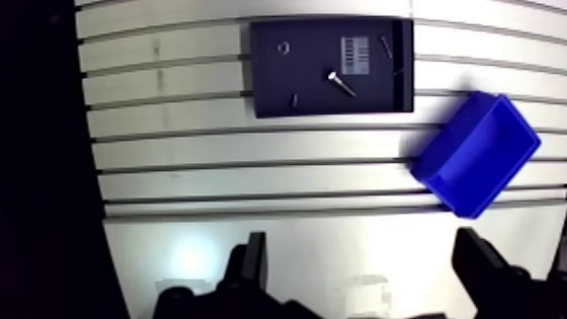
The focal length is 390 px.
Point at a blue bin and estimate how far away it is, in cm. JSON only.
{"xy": [478, 152], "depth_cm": 54.2}
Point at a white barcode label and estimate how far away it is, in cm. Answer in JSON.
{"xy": [354, 51], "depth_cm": 48.1}
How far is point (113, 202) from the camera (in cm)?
56.4
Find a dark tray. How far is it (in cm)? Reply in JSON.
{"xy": [275, 86], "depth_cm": 49.7}
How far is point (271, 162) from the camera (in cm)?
55.0
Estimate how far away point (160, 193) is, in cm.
55.6
